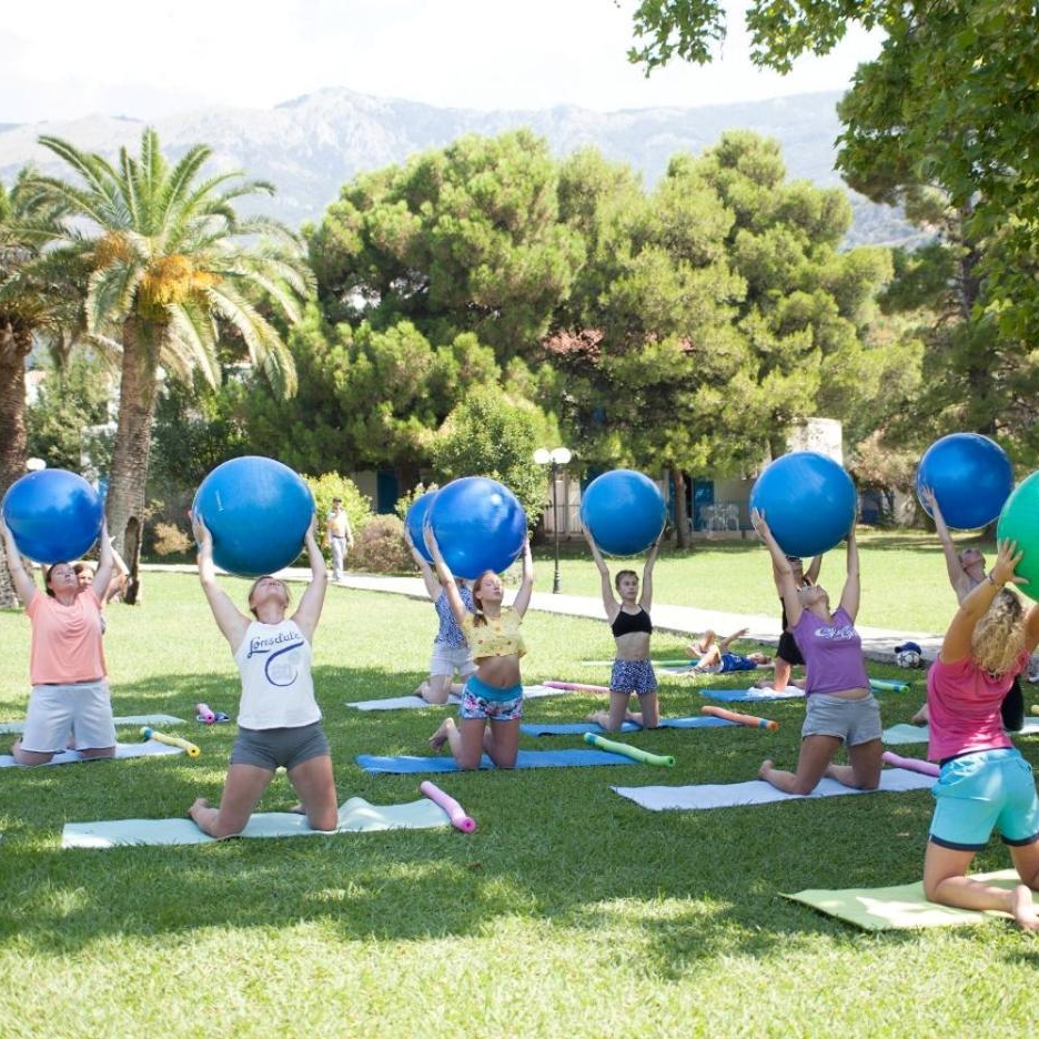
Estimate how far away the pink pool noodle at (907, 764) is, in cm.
846.9
